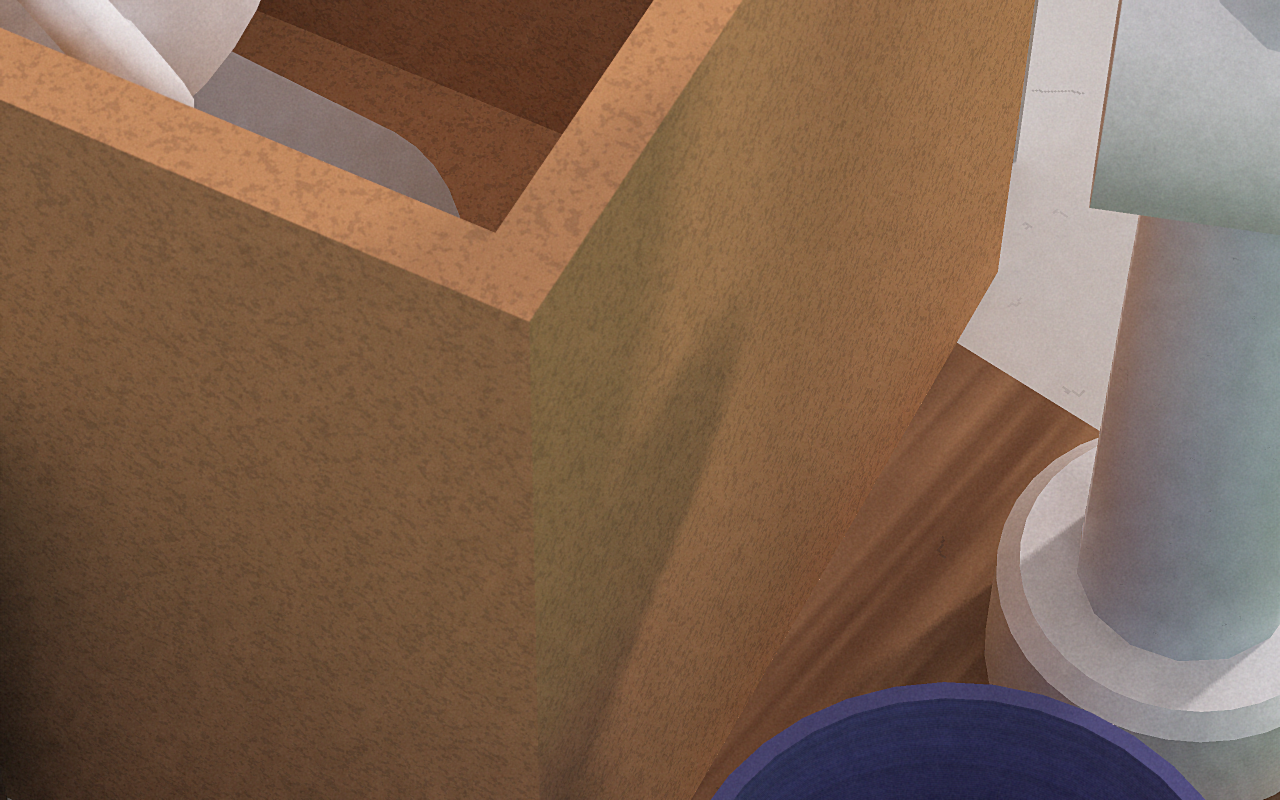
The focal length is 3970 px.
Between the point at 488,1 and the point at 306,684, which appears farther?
the point at 488,1

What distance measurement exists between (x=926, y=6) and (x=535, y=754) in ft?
0.48

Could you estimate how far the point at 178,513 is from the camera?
628 mm

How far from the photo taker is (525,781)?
0.64 m

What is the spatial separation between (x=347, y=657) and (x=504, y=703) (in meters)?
0.03

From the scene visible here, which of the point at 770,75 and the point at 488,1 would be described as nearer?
the point at 770,75

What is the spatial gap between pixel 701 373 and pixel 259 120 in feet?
0.33

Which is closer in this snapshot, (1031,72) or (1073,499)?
(1073,499)

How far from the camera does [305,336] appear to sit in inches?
22.40

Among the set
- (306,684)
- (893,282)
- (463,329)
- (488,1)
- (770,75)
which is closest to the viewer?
(463,329)

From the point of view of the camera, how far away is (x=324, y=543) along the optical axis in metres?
0.61

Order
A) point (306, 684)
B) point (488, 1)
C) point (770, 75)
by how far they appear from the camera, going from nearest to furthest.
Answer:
point (770, 75), point (306, 684), point (488, 1)

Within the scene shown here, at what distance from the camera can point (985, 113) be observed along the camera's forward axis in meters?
0.75

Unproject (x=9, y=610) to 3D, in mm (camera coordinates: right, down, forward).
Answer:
(-109, 36, 684)

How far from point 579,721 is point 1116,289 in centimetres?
21.7

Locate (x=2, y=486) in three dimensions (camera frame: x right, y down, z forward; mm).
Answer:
(-104, 14, 650)

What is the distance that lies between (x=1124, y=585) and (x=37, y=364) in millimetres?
211

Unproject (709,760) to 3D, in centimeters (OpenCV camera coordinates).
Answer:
(1.3, 6.8, 74.9)

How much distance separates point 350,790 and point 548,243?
0.523 feet

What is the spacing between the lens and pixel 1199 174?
0.61 metres

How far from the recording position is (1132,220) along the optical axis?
32.69 inches

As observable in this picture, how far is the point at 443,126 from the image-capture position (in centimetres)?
83.9

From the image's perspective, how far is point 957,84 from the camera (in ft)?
2.36
